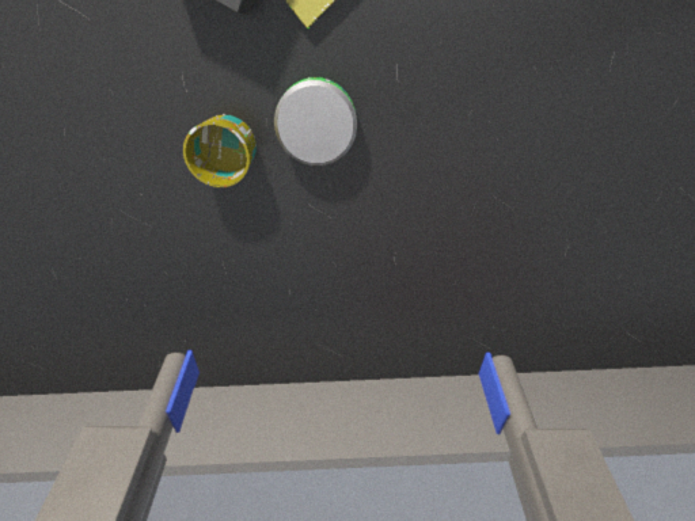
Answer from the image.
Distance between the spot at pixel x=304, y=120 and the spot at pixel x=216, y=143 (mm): 108
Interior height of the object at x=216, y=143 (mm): 42
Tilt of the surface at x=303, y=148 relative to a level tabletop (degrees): 0
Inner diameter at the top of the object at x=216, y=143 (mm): 61
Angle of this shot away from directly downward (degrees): 29
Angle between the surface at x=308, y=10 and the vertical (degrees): 90
